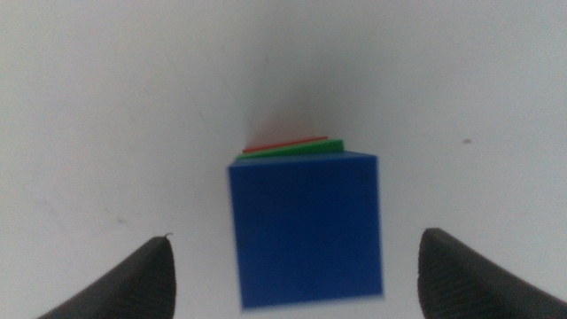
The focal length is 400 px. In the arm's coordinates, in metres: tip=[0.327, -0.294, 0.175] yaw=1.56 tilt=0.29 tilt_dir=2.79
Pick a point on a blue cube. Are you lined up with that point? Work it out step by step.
Blue cube: at (306, 195)
Going straight down, the gripper lands at: (285, 233)
Offset right in the image ≈ 0.009 m
Offset up in the image ≈ 0.014 m
Image right, in the arm's axes = (cos(yaw), sin(yaw)) = (cos(1.56), sin(1.56)) = (0.011, 1.000)
Image up, in the arm's axes = (-sin(yaw), cos(yaw)) = (-1.000, 0.011)
Move = offset right × image right + offset up × image up = 0.009 × (0.011, 1.000) + 0.014 × (-1.000, 0.011) = (-0.014, 0.009) m
Goal = tip + move = (0.327, -0.294) + (-0.014, 0.009) = (0.313, -0.285) m
Length of the move = √((-0.014)² + 0.009²) = 0.017 m
Lined up (within 0.02 m)? 0.017 < 0.02, so yes
